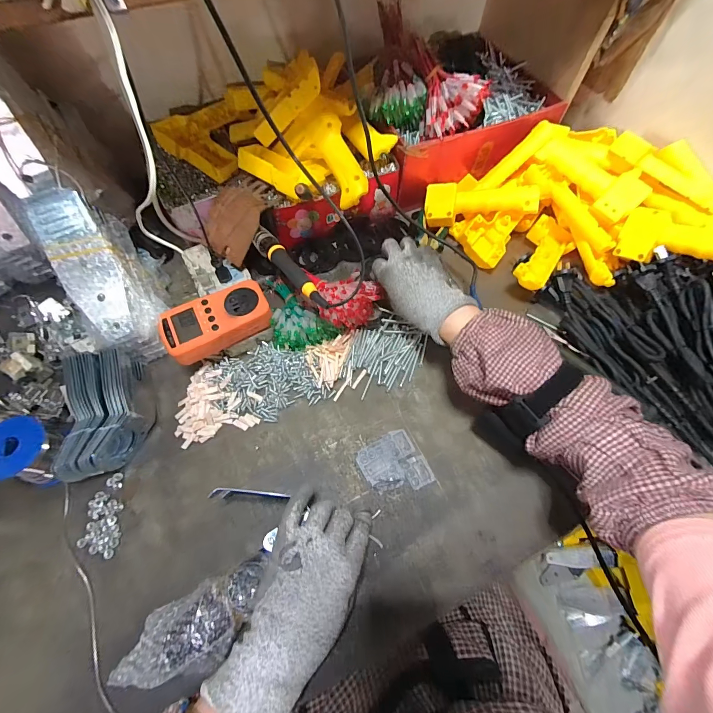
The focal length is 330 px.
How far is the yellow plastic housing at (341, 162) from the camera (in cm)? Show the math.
Endpoints: (322, 115), (358, 203)
Physical size ≈ 13.3 cm
Size in the image = √((358 − 322)² + (203 − 115)²) = 95 px
Depth = focal length × physical size / size in the image = 330 × 13.3 / 95 = 46.2 cm
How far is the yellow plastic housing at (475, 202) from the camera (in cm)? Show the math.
Endpoints: (424, 204), (539, 204)
Physical size ≈ 17.8 cm
Size in the image = 539 − 424 = 115 px
Depth = focal length × physical size / size in the image = 330 × 17.8 / 115 = 51.1 cm
